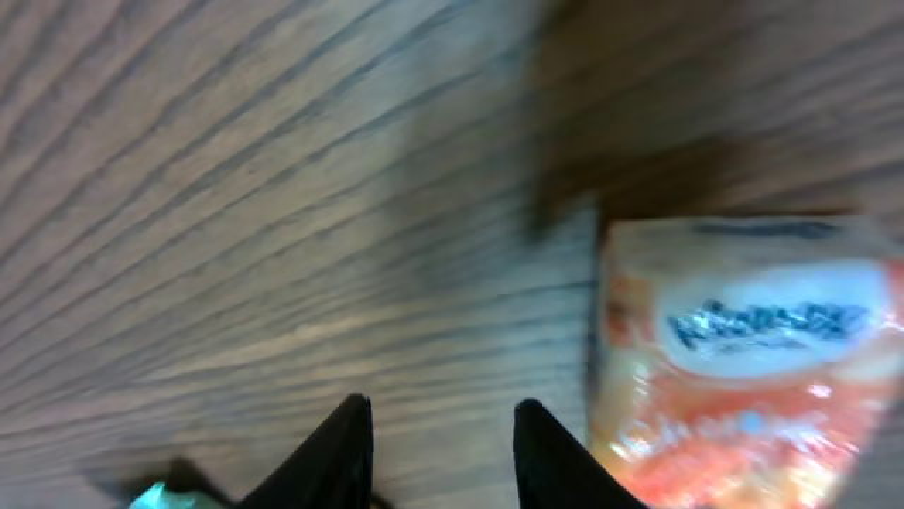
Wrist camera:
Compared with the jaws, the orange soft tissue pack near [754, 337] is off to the right.
